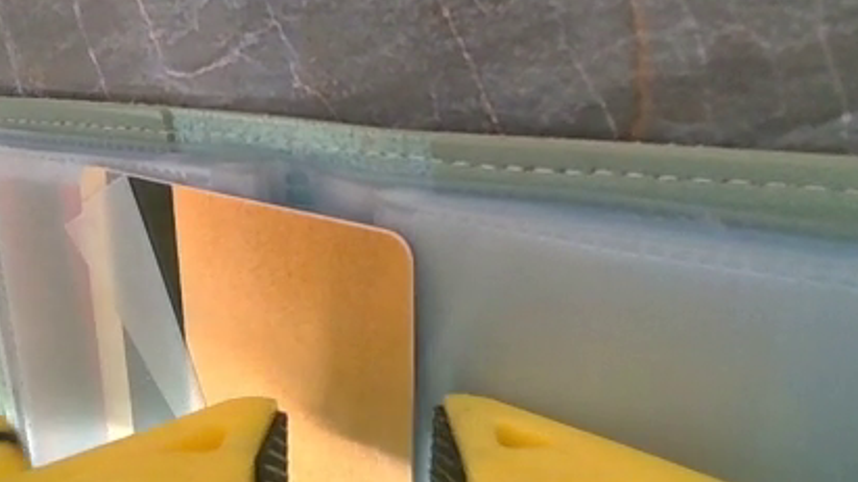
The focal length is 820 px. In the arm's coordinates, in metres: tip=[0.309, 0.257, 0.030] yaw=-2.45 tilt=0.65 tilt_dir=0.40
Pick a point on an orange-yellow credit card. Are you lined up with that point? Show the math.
Orange-yellow credit card: at (297, 299)
Spot straight below the gripper: (401, 395)
Gap right in the picture ≈ -0.015 m
Gap up in the picture ≈ 0.009 m
Picture right, in the arm's axes = (cos(yaw), sin(yaw)) = (cos(-2.45), sin(-2.45)) = (-0.770, -0.638)
Picture up, in the arm's axes = (-sin(yaw), cos(yaw)) = (0.638, -0.770)
Move = gap right × picture right + gap up × picture up = -0.015 × (-0.770, -0.638) + 0.009 × (0.638, -0.770) = (0.017, 0.003) m
New position = tip + move = (0.309, 0.257) + (0.017, 0.003) = (0.326, 0.260) m
Length of the move = √(0.017² + 0.003²) = 0.017 m
Lined up (within 0.02 m)? 0.017 < 0.02, so yes
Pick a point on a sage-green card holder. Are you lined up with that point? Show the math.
Sage-green card holder: at (683, 176)
Spot straight below the gripper: (401, 395)
Gap right in the picture ≈ 0.030 m
Gap up in the picture ≈ 0.033 m
Picture right, in the arm's axes = (cos(yaw), sin(yaw)) = (cos(-2.45), sin(-2.45)) = (-0.770, -0.638)
Picture up, in the arm's axes = (-sin(yaw), cos(yaw)) = (0.638, -0.770)
Move = gap right × picture right + gap up × picture up = 0.030 × (-0.770, -0.638) + 0.033 × (0.638, -0.770) = (-0.002, -0.045) m
New position = tip + move = (0.309, 0.257) + (-0.002, -0.045) = (0.307, 0.212) m
Length of the move = √((-0.002)² + (-0.045)²) = 0.045 m
Lined up (within 0.02 m)? 0.045 ≥ 0.02, so no
